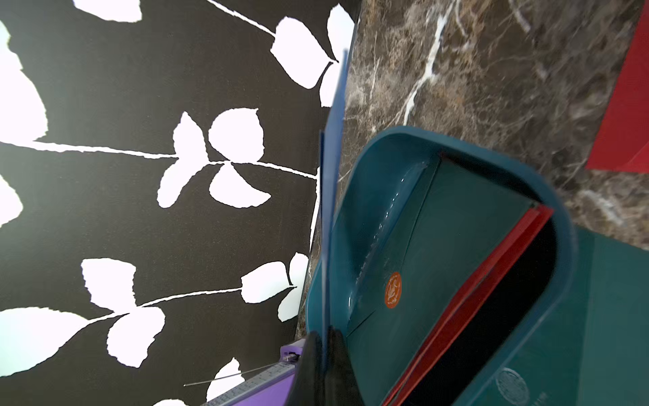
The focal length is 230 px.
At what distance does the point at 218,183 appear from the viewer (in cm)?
33.5

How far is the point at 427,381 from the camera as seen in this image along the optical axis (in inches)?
5.96

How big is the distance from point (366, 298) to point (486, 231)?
16.5 cm

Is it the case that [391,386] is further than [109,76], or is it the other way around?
[109,76]

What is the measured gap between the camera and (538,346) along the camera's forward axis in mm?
153

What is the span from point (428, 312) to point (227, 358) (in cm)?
40.6

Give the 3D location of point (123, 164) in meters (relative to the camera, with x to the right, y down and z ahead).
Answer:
(-0.239, -0.050, 0.275)

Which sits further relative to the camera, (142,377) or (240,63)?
(142,377)

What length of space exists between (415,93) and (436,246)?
0.166m

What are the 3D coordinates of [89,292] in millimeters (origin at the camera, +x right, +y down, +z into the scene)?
(-295, 100, 289)

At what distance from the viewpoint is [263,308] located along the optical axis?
43.1cm

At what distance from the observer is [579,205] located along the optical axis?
14.3 cm

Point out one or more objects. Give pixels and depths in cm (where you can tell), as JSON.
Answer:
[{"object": "navy paper envelope", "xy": [333, 140]}, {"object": "dark green sealed envelope", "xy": [438, 228], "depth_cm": 16.9}]

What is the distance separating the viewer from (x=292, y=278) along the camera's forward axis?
0.447 metres

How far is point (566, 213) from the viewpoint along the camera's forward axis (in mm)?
102

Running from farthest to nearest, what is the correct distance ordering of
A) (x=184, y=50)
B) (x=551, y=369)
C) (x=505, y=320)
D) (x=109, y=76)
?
(x=184, y=50), (x=109, y=76), (x=551, y=369), (x=505, y=320)

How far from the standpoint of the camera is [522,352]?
159mm

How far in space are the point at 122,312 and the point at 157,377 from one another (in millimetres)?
125
